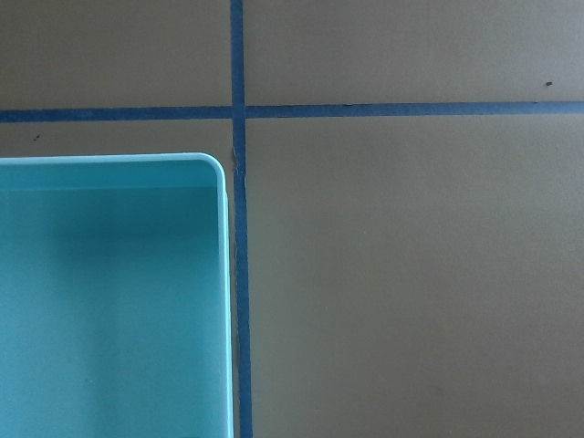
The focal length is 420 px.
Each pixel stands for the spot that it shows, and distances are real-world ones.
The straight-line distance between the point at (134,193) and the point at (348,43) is 21.2 cm.
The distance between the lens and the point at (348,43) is 34.7 cm.
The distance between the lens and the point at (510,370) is 35.3 cm.
